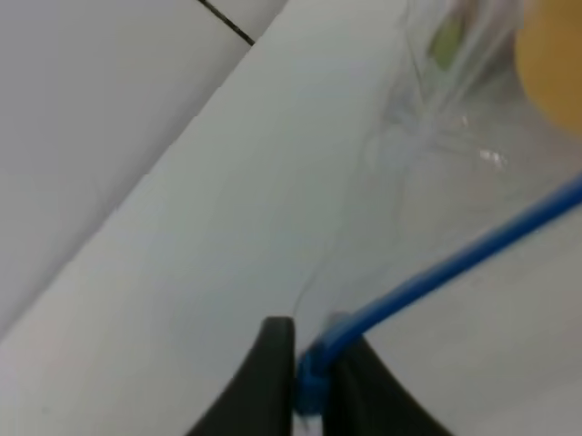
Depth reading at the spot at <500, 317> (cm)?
About 21.2 centimetres

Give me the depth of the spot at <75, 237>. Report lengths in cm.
About 45.7 centimetres

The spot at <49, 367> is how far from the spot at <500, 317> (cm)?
About 34.8 centimetres

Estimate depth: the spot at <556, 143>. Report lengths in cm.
About 21.7 centimetres

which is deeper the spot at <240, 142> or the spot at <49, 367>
The spot at <49, 367>

